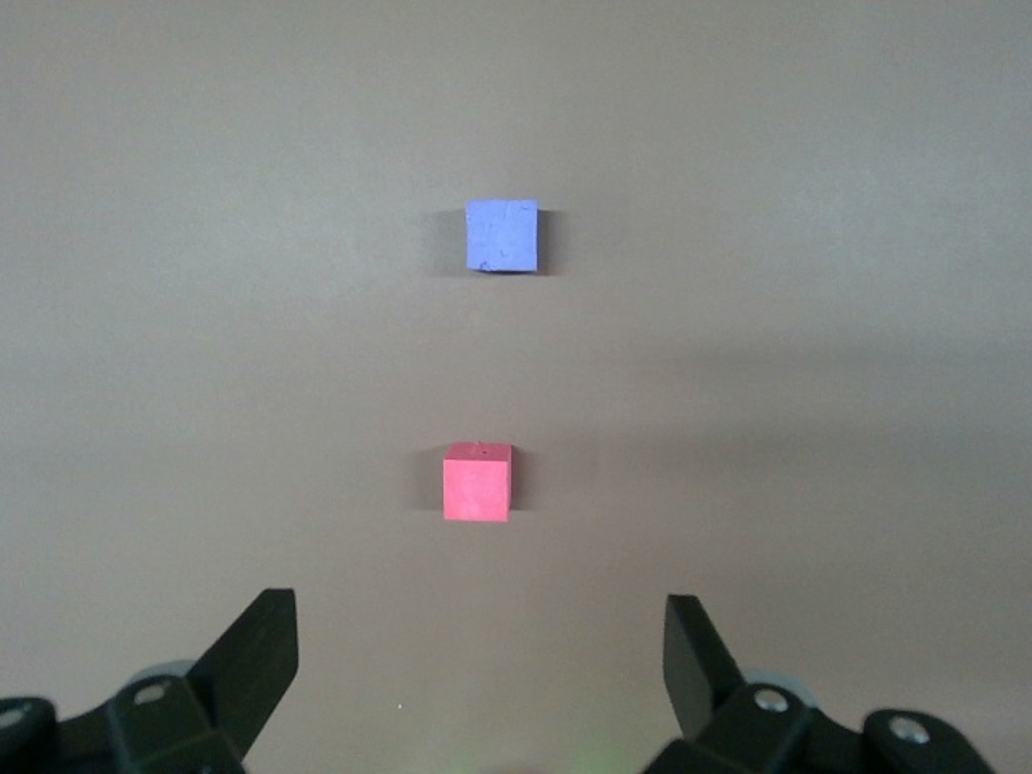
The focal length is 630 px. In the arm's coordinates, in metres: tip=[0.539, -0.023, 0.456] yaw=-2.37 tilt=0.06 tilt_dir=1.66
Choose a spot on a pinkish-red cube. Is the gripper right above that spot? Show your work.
Pinkish-red cube: pixel (478, 468)
Spot straight below the gripper: (528, 394)
Error right in the picture ~ -0.045 m
Error up in the picture ~ -0.059 m
Picture right, in the arm's axes = (cos(yaw), sin(yaw)) = (cos(-2.37), sin(-2.37)) = (-0.717, -0.697)
Picture up, in the arm's axes = (-sin(yaw), cos(yaw)) = (0.697, -0.717)
Move = error right * picture right + error up * picture up = -0.045 * (-0.717, -0.697) + (-0.059) * (0.697, -0.717) = (-0.009, 0.074) m
New position = tip + move = (0.539, -0.023) + (-0.009, 0.074) = (0.530, 0.051) m
Length of the move = sqrt((-0.009)**2 + 0.074**2) = 0.075 m
Lined up (within 0.02 m)? 0.075 >= 0.02, so no
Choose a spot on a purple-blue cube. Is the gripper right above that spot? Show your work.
Purple-blue cube: pixel (500, 224)
Spot straight below the gripper: (528, 394)
Error right in the picture ~ -0.018 m
Error up in the picture ~ 0.156 m
Picture right, in the arm's axes = (cos(yaw), sin(yaw)) = (cos(-2.37), sin(-2.37)) = (-0.717, -0.697)
Picture up, in the arm's axes = (-sin(yaw), cos(yaw)) = (0.697, -0.717)
Move = error right * picture right + error up * picture up = -0.018 * (-0.717, -0.697) + 0.156 * (0.697, -0.717) = (0.122, -0.099) m
New position = tip + move = (0.539, -0.023) + (0.122, -0.099) = (0.661, -0.122) m
Length of the move = sqrt(0.122**2 + (-0.099)**2) = 0.157 m
Lined up (within 0.02 m)? 0.157 >= 0.02, so no
